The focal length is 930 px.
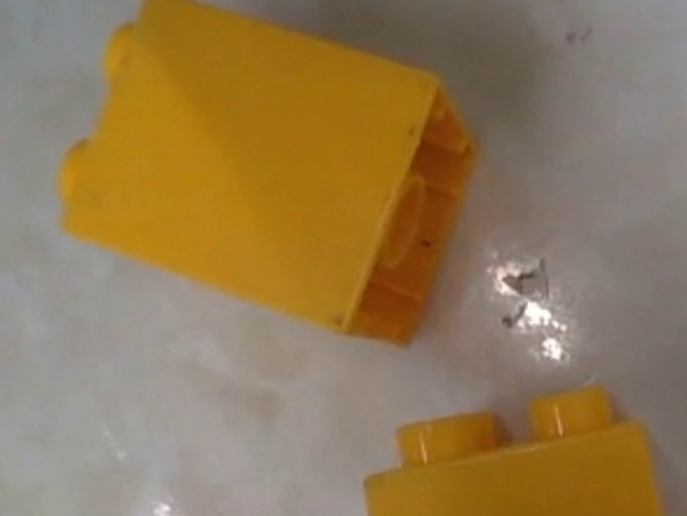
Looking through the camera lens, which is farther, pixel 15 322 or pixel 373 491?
pixel 15 322

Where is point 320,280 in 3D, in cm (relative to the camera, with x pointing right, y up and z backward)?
(-0.2, -0.3, -10.7)

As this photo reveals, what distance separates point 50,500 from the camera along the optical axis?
147 millimetres

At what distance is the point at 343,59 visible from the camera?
0.360 feet

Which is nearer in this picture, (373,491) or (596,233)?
(373,491)

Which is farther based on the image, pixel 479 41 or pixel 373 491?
pixel 479 41

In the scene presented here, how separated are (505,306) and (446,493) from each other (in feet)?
0.13

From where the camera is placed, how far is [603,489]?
3.72 inches

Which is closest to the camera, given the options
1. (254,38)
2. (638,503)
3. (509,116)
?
(638,503)

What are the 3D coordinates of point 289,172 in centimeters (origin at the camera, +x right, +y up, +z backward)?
(-0.6, 1.0, -11.0)

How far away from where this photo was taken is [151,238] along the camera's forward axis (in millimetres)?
114

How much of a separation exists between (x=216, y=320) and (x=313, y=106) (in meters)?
0.05

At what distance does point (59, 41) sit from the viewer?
158 millimetres

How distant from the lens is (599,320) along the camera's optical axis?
0.13 metres

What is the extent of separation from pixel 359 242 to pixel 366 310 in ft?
0.05

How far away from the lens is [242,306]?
0.14m

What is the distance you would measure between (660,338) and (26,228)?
9.9cm

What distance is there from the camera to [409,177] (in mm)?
118

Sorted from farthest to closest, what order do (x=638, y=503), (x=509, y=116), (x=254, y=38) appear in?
(x=509, y=116) → (x=254, y=38) → (x=638, y=503)

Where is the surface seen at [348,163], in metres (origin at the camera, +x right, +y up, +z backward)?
(0.001, 0.011, -0.108)

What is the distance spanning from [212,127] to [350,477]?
0.177 feet

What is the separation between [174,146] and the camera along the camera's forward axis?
4.49 inches
